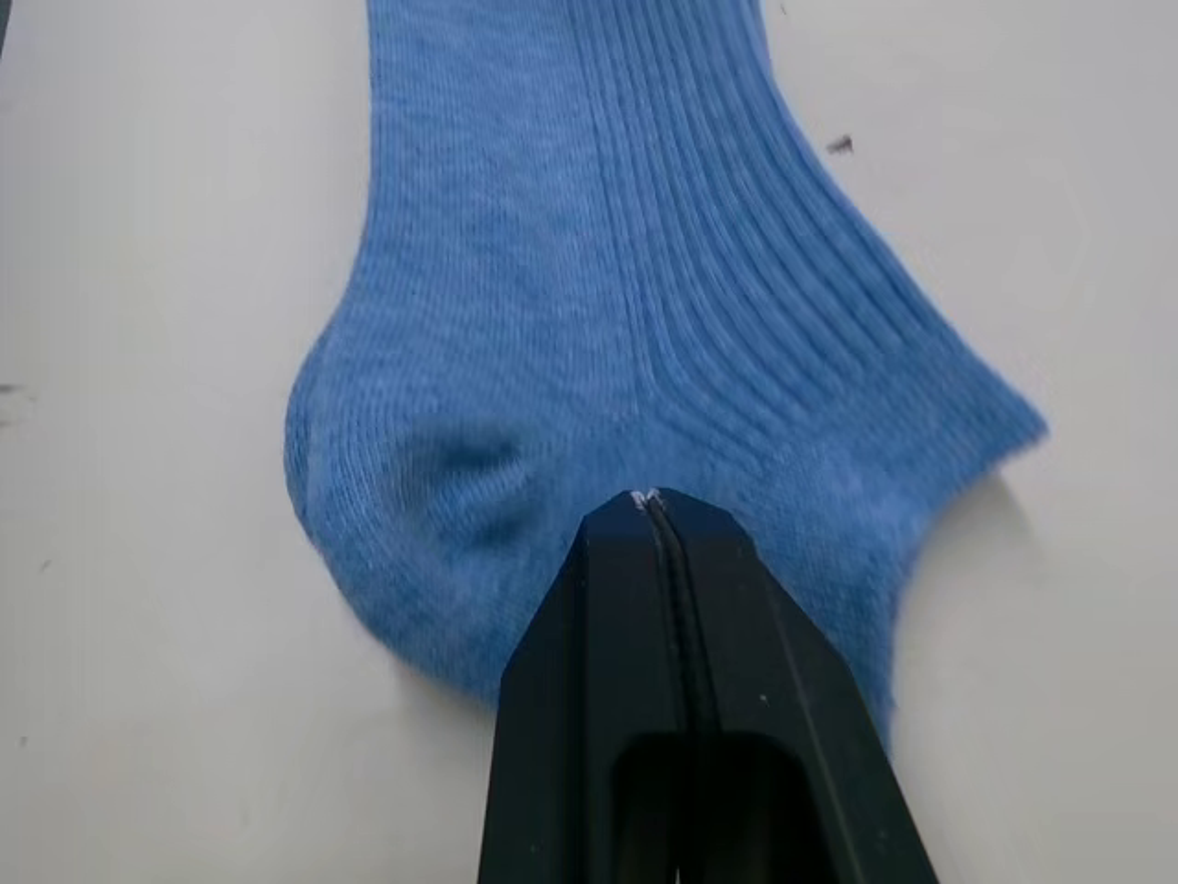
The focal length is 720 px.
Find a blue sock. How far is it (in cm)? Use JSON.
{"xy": [615, 290], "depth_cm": 11.7}
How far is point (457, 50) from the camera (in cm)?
13.9
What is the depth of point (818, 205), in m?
0.12
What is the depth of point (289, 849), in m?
0.09
